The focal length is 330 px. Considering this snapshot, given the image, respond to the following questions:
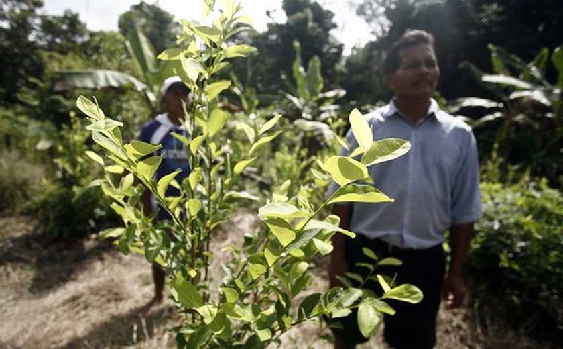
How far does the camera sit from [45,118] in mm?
6391

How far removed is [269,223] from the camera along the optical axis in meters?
0.38

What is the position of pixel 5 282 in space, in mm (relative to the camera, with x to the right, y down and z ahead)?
(-2339, 912, 2779)

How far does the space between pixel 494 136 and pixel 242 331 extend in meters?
7.00

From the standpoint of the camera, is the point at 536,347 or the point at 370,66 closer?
the point at 536,347

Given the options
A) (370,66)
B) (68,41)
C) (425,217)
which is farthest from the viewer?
(68,41)

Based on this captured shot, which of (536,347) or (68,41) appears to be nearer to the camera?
(536,347)

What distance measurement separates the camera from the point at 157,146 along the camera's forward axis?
401 millimetres

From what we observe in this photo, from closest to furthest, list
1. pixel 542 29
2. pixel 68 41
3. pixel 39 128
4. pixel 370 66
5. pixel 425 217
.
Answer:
pixel 425 217, pixel 39 128, pixel 542 29, pixel 370 66, pixel 68 41

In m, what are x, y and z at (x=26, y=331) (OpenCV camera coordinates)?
(-1.68, 1.03, 2.15)

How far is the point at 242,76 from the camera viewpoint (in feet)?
51.1

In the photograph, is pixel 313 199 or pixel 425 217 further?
pixel 313 199

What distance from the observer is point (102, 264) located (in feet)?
10.3

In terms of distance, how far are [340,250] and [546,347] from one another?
5.45 ft

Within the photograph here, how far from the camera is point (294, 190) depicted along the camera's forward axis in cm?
319

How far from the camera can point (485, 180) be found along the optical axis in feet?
11.6

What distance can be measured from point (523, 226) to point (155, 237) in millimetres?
2471

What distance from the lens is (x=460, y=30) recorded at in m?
11.4

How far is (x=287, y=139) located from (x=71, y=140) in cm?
323

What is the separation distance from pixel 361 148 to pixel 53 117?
7444 mm

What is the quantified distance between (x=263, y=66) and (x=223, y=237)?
528 inches

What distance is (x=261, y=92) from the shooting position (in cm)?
1438

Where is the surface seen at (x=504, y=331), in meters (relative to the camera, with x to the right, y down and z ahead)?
(1.48, 1.04, 2.17)
